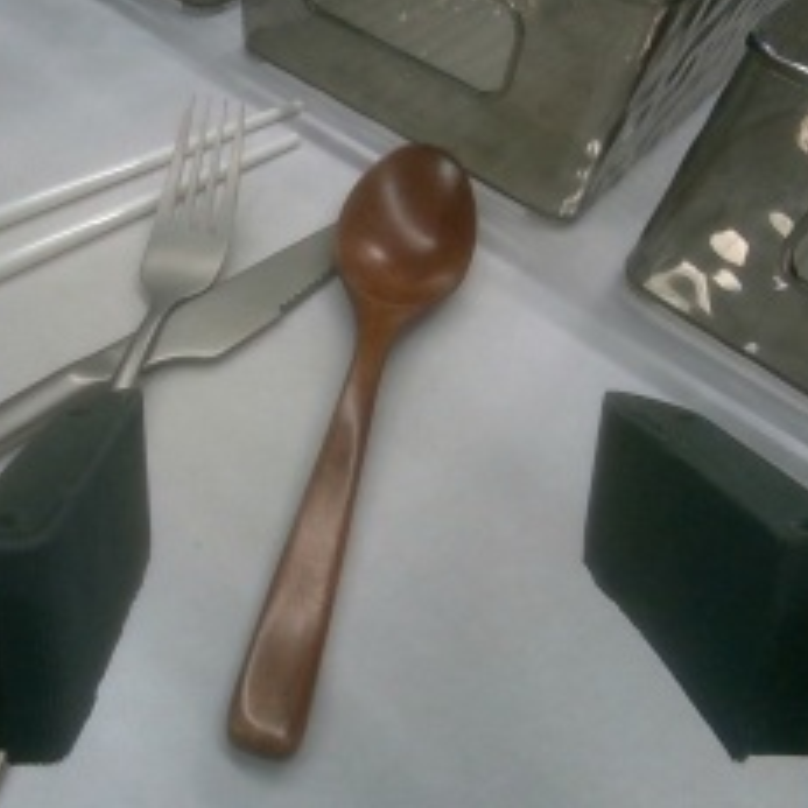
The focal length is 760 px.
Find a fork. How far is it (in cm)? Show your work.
Pixel: (190, 239)
Edge pixels: (148, 240), (222, 260)
Size in the image = sqrt((222 - 148)^2 + (260 - 240)^2) = 77 px
Actual size ≈ 2.4 cm
Depth = focal length * actual size / size in the image = 760 * 2.4 / 77 = 23.7 cm
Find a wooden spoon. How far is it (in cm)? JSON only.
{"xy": [407, 225], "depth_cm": 21.9}
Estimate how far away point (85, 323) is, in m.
0.215
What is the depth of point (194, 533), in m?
0.180
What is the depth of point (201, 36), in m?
0.305
